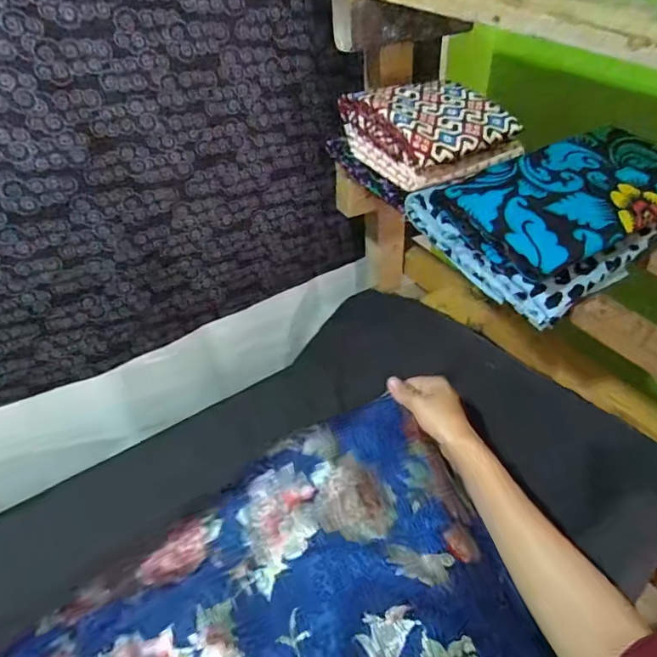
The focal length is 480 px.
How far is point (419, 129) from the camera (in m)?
0.564
